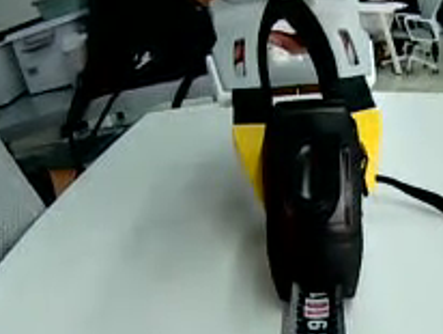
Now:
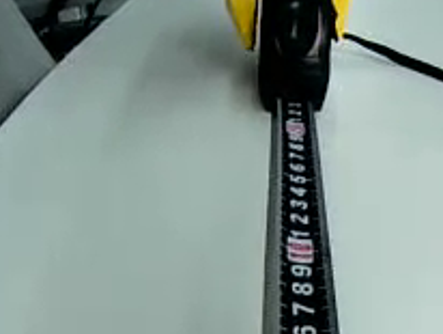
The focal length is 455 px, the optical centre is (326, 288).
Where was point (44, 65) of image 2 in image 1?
[31, 210]
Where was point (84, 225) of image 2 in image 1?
out of view
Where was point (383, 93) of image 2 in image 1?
[431, 266]
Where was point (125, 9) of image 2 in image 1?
[127, 137]
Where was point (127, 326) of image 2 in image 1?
out of view
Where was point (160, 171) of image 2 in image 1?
out of view
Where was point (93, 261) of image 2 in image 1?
out of view
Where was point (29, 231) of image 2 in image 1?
out of view
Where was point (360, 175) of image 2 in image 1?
out of view
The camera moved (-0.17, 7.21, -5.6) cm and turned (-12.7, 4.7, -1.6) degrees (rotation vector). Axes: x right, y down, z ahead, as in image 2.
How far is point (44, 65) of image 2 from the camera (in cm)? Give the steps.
Match in image 1: (31, 210)
Lens distortion: too large to triangulate
Depth ~ 34.0 cm
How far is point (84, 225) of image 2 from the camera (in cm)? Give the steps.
Match in image 1: out of view, so can't triangulate
Depth ~ 20.2 cm
